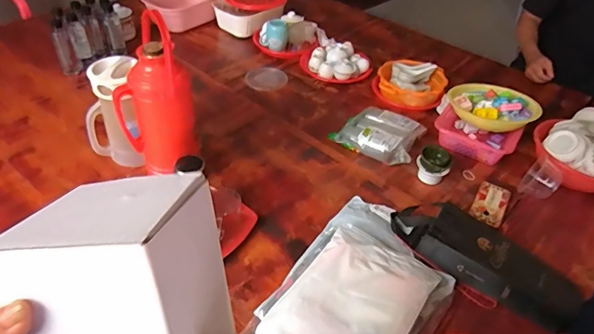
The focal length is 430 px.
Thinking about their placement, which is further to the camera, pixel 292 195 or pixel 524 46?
pixel 524 46

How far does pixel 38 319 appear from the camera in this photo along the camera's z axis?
0.842 ft

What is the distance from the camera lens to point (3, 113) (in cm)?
127.6

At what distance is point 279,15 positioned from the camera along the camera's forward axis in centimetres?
172.2

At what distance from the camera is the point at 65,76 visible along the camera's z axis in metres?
1.404

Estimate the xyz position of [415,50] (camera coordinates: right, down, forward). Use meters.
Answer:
(0.482, -0.472, 1.725)

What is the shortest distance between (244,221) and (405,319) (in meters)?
0.399

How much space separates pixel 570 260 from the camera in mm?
945

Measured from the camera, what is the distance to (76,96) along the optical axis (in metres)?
1.401

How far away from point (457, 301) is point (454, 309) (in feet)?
0.065

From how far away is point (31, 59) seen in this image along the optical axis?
5.671 ft

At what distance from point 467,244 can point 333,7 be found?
4.676 ft

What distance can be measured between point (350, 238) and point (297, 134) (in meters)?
0.440

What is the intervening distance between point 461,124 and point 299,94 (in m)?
0.527

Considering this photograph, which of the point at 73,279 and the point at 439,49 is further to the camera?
the point at 439,49

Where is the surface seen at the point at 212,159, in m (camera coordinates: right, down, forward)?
(-0.221, -0.021, 1.115)

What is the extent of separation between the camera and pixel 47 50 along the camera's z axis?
1747 millimetres

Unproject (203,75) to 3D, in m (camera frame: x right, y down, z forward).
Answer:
(-0.335, -0.327, 1.521)

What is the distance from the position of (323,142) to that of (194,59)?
0.685m

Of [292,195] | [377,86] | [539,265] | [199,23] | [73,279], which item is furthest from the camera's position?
[199,23]

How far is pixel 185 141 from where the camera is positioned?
1.007m

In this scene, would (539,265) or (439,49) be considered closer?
(539,265)

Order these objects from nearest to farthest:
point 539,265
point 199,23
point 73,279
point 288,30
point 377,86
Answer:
point 73,279 → point 539,265 → point 377,86 → point 288,30 → point 199,23
